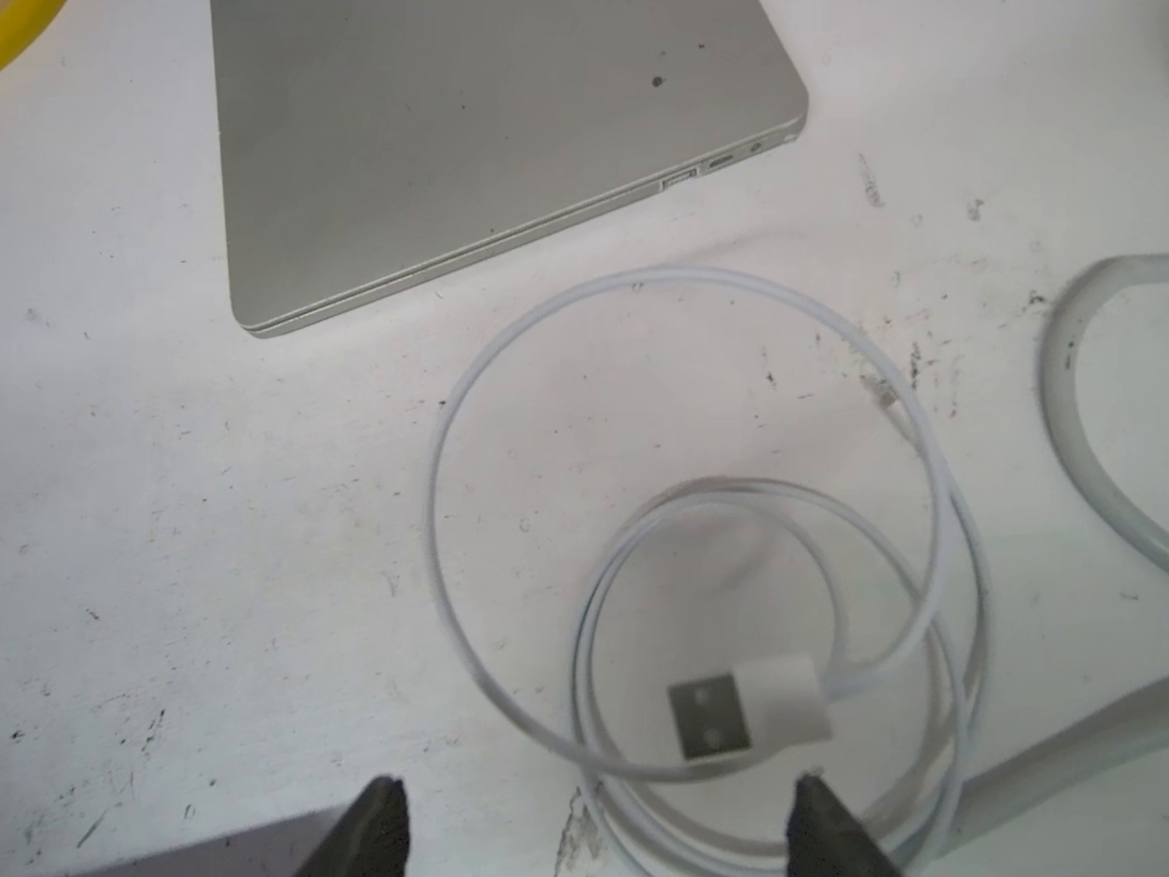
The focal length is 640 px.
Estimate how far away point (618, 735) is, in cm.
17.3
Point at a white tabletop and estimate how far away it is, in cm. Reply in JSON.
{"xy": [124, 472], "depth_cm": 22.8}
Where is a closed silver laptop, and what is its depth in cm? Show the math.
Pixel: (483, 80)
Opposite edges: (218, 112), (798, 71)
Apparent size = √((798 − 218)² + (112 − 71)²) = 581 px
Real size ≈ 23.2 cm
Distance from the camera = focal length × real size / apparent size = 640 × 23.2 / 581 = 25.6 cm
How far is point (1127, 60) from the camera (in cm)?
21.6
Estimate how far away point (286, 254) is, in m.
0.23
